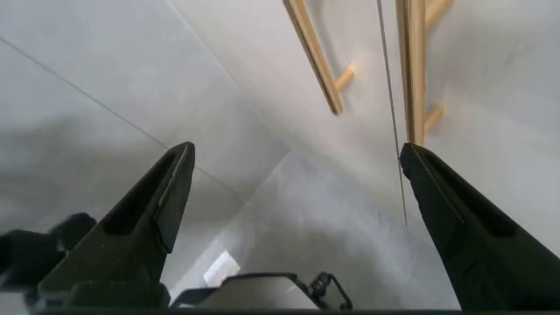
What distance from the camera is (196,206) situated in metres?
0.846

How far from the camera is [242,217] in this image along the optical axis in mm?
966

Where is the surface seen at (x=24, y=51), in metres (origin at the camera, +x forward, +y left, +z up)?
(0.462, 0.415, 0.172)

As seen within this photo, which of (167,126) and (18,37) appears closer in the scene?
(18,37)

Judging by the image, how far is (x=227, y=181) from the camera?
86.7 centimetres

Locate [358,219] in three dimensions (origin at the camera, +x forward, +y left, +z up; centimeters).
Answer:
(77.5, -21.6, -17.1)

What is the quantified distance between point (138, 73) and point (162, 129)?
14.0 cm

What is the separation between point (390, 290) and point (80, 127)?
772 millimetres

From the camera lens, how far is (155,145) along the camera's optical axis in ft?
2.221

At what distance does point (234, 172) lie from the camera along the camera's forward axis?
34.24 inches

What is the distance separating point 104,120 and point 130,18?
21.0cm

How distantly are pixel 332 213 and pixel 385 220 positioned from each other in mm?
144

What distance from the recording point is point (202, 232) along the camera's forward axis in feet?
3.002

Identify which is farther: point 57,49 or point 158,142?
point 158,142

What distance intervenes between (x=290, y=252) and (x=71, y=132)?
62.5 cm

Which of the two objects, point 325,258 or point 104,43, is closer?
point 104,43

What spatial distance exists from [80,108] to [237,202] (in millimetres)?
526

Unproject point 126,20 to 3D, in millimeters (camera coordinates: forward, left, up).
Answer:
(514, 277, 247)

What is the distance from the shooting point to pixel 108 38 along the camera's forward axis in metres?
0.514

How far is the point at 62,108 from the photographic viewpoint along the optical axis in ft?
1.748

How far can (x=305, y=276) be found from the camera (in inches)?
31.34
